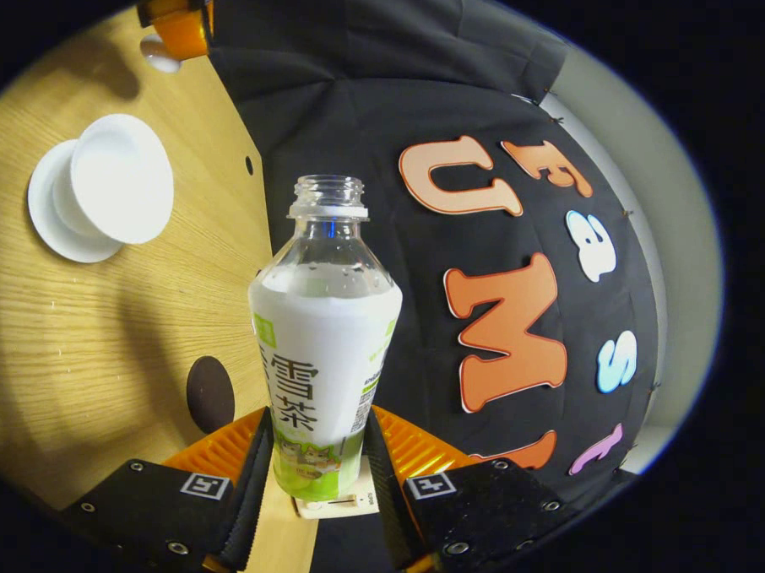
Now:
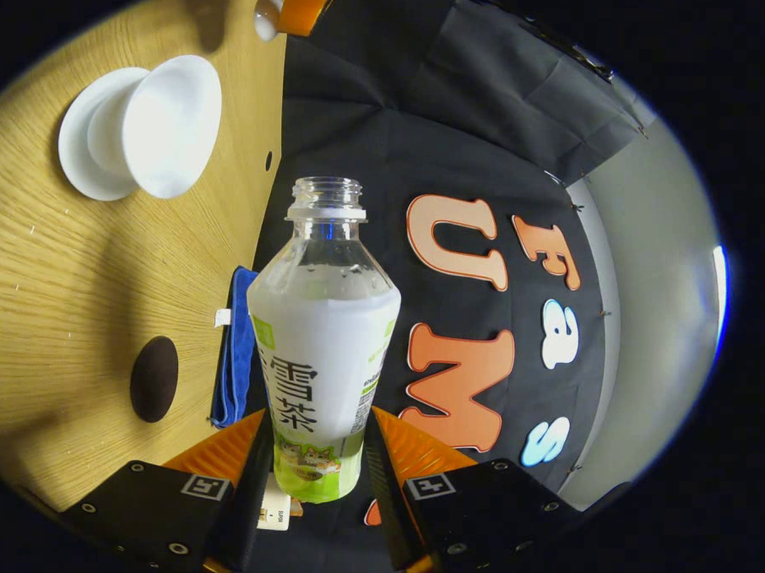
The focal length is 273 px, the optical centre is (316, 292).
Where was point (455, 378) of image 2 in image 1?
[503, 315]
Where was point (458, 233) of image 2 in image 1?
[455, 172]
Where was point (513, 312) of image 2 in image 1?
[538, 233]
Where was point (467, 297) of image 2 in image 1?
[487, 230]
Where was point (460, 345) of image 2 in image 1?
[497, 280]
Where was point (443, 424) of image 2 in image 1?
[506, 365]
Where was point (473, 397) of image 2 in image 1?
[527, 330]
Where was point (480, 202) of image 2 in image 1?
[465, 139]
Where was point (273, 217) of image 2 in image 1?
[276, 216]
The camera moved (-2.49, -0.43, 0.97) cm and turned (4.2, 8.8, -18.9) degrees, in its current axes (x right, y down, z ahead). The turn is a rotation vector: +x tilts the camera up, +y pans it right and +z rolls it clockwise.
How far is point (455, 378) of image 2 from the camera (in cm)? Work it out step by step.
Same point in image 1: (503, 315)
Lens distortion: too large to triangulate
Depth ≈ 55.4 cm
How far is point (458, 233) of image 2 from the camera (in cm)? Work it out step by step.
Same point in image 1: (455, 172)
Lens distortion: too large to triangulate
Depth ≈ 66.0 cm
